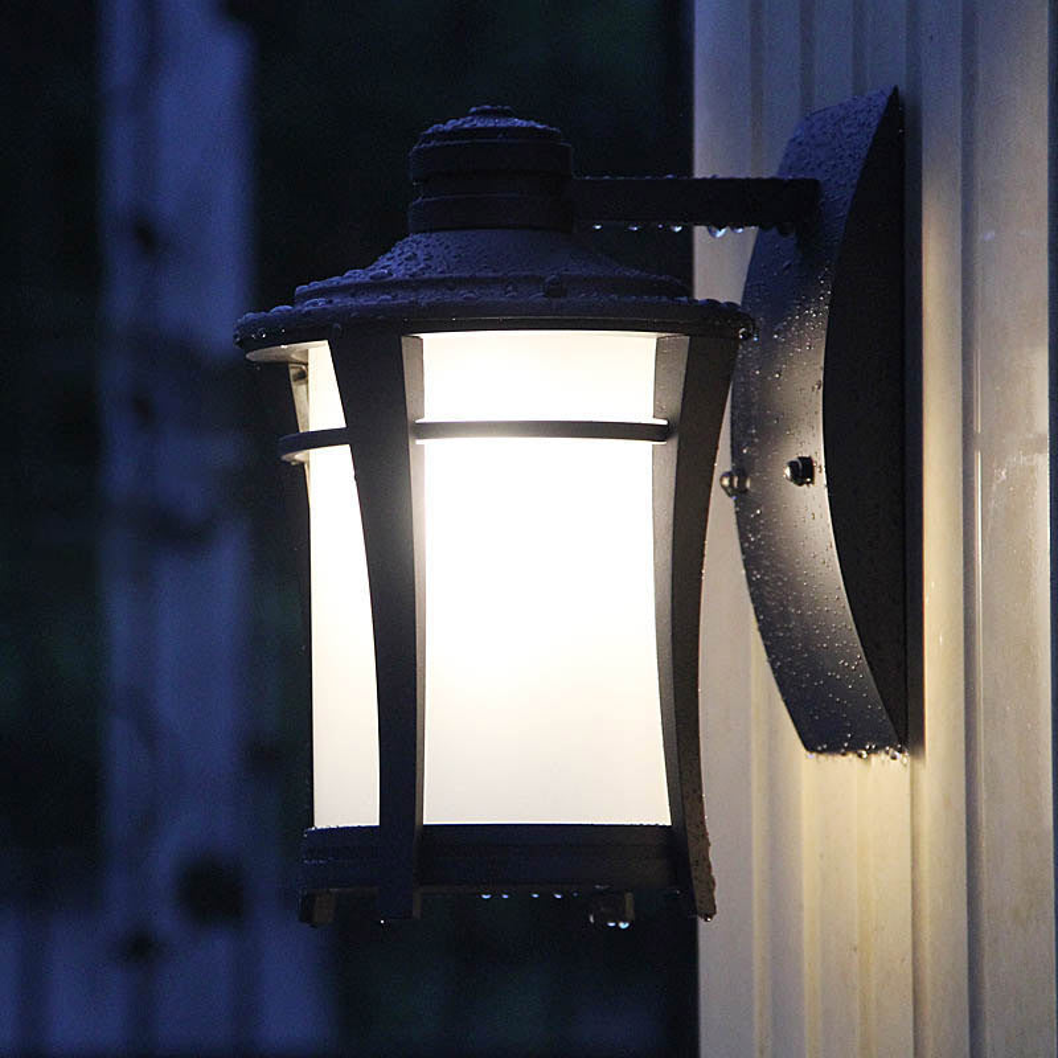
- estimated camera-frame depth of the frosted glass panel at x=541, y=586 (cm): 113.7
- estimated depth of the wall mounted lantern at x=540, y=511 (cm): 113.7
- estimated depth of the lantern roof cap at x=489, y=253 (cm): 115.6
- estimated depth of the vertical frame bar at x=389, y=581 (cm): 112.0
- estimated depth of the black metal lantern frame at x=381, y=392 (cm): 111.7
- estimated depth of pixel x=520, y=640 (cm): 113.7
